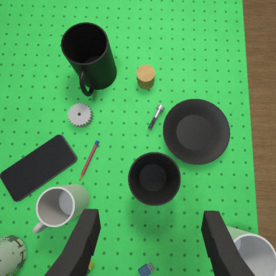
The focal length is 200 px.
The camera is separated from the mug located at (60, 206) by 42.1 cm.
Relative to the camera, the spot at pixel (254, 57) is deeper than the cup located at (154, 179) by 78.7 cm.
From where the picture was taken, the plug located at (146, 269) is about 38.7 cm away.
Along the camera's viewing axis, the bolt located at (156, 116) is 43.6 cm out.
The plate located at (196, 131) lies at roughly 43.6 cm from the camera.
The gear located at (80, 115) sits 43.6 cm from the camera.
